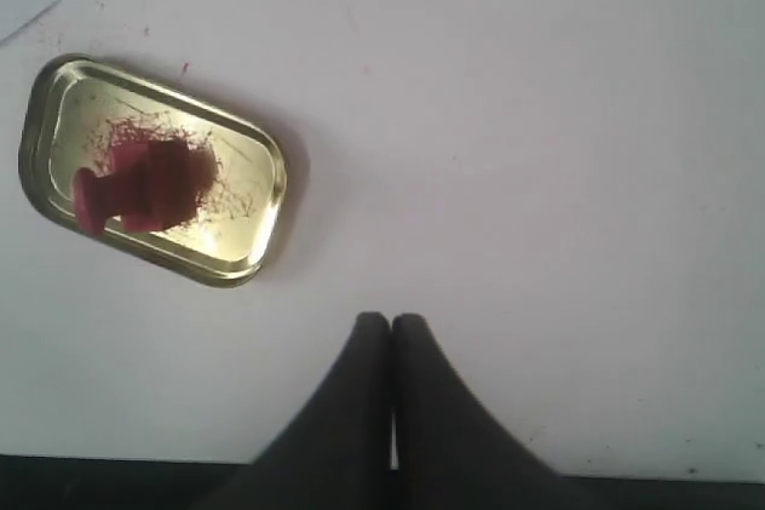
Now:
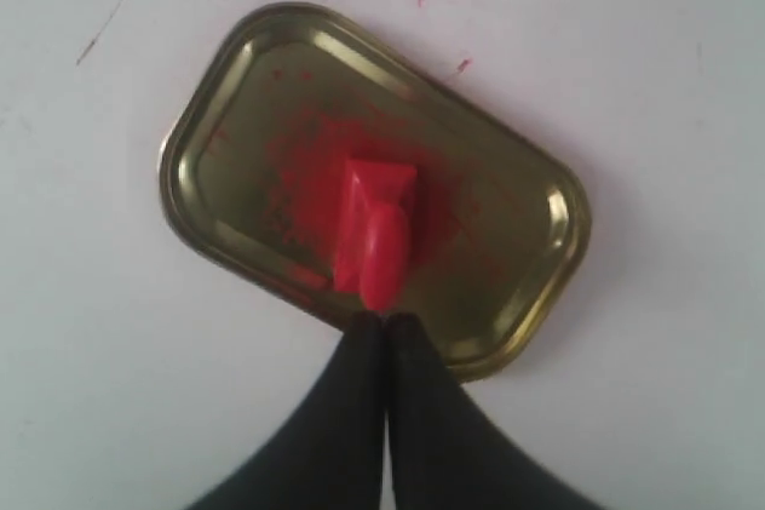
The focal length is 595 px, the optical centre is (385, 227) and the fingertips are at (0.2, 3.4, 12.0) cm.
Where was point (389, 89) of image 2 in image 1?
[142, 94]
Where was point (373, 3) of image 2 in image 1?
[120, 41]
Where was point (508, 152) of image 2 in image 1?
[226, 120]
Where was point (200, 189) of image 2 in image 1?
[51, 181]
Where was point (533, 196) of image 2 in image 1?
[255, 149]
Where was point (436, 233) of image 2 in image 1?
[199, 185]
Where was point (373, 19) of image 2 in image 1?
[122, 51]
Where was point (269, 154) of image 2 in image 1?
[83, 152]
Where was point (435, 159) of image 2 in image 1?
[183, 135]
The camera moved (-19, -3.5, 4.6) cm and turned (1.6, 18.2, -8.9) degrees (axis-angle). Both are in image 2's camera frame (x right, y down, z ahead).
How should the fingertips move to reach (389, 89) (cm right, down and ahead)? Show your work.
Same point in image 1: (142, 94)
Lens distortion: small
With the camera's turn undone = (142, 94) rotated by (-1.6, -18.2, 8.9) degrees = (-88, 26)
Parallax in x = -88 - 389 = -477 px
Pixels from centre = -88 - 385 = -473 px
Depth = (focal length · move right - pixels from centre · move ahead) / parallax = (595 · (-19) - (-473) · 4.6) / (-477) = (-11305 - (-2175.8)) / (-477) = -9129.2 / (-477) = 19.1 cm
Right of the camera = (x - centre x) · depth / focal length = (389 - 385) · 19.1 / 595 = 0.1 cm
Down from the camera = (y - centre y) · depth / focal length = (89 - 227) · 19.1 / 595 = -4.4 cm
Offset = (right, down, depth) - fingertips = (0.1, -4.4, 19.1) - (0.2, 3.4, 12.0) = (-0.1, -7.8, 7.1) cm
Between the fingers? no
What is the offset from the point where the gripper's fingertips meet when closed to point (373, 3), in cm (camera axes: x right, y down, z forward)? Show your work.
Same point in image 1: (120, 41)
Lens distortion: small
With the camera's turn undone = (120, 41) rotated by (-1.6, -18.2, 8.9) degrees = (-107, -43)
Parallax in x = -107 - 373 = -480 px
Pixels from centre = -107 - 385 = -492 px
Depth = (focal length · move right - pixels from centre · move ahead) / parallax = (595 · (-19) - (-492) · 4.6) / (-480) = (-11305 - (-2263.2)) / (-480) = -9041.8 / (-480) = 18.8 cm
Right of the camera = (x - centre x) · depth / focal length = (373 - 385) · 18.8 / 595 = -0.4 cm
Down from the camera = (y - centre y) · depth / focal length = (3 - 227) · 18.8 / 595 = -7.1 cm
Offset = (right, down, depth) - fingertips = (-0.4, -7.1, 18.8) - (0.2, 3.4, 12.0) = (-0.6, -10.5, 6.8) cm
Between the fingers? no
